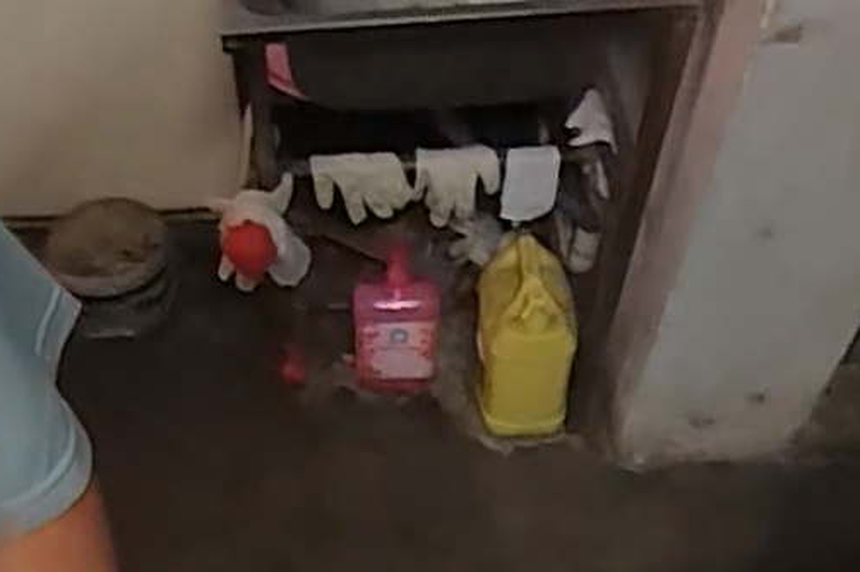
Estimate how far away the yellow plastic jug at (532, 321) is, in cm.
160.6
